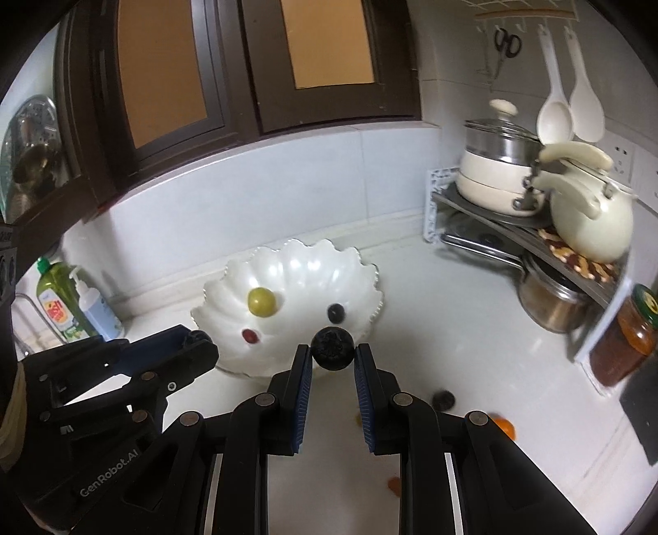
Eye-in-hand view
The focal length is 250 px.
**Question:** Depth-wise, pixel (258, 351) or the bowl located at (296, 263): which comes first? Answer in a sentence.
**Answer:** Out of pixel (258, 351) and the bowl located at (296, 263), closest to the camera is pixel (258, 351).

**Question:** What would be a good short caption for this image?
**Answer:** Robot gripper holding a dark round object by a bowl

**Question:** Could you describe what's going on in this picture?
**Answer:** A black robotic gripper is holding a dark, round object in front of a white scalloped bowl that contains a few small items, including a greenish-yellow one. Around it are a shelf with pots and a kettle, a jar with a green lid, hanging utensils and some bottles. Dark-framed cabinets hang on the wall above.

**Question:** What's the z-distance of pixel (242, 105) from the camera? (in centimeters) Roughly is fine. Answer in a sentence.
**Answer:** The depth of pixel (242, 105) is 37 cm.

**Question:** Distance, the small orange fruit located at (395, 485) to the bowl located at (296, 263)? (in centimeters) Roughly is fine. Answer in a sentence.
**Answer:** The direct distance between the small orange fruit located at (395, 485) and the bowl located at (296, 263) works out to 38 cm.

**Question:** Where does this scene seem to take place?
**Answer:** On a white kitchen counter

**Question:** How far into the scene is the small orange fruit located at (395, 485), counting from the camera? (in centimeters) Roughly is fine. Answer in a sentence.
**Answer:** Judging by eye, the small orange fruit located at (395, 485) is 19 cm from the camera.

